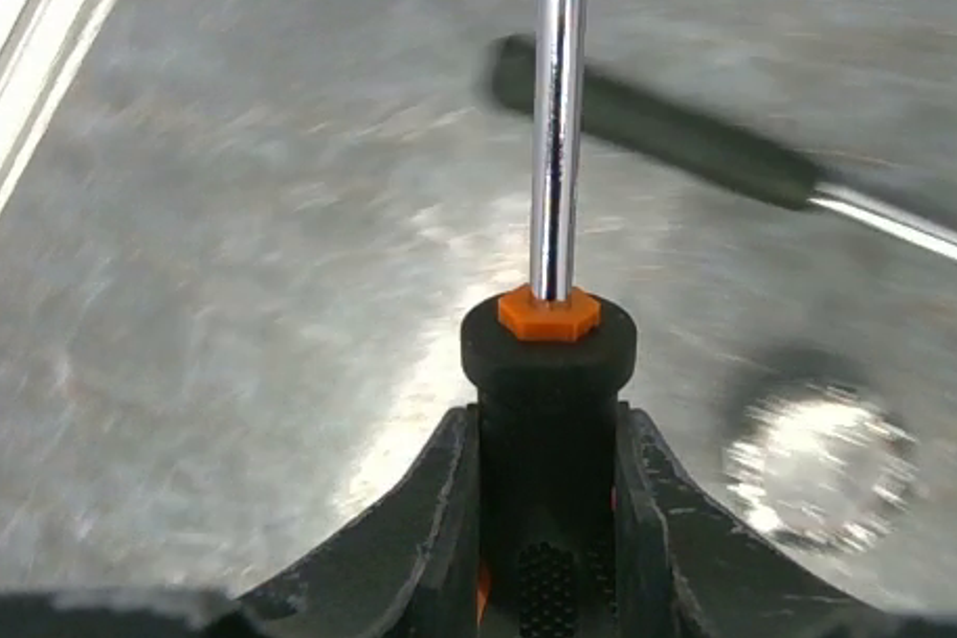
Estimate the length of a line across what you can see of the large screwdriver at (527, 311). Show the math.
Real span ≈ 2.1 cm
Endpoints: (472, 311), (622, 311)
Span in the image = 622 − 472 = 150 px
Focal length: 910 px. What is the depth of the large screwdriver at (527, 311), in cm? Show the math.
Distance = focal length × real span / span in the image = 910 × 2.1 / 150 = 12.7 cm
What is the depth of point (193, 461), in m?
0.306
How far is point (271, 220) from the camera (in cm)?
29.4
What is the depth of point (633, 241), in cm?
28.5
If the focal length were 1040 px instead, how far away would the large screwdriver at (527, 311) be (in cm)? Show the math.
Distance = focal length × real span / span in the image = 1040 × 2.1 / 150 = 14.6 cm
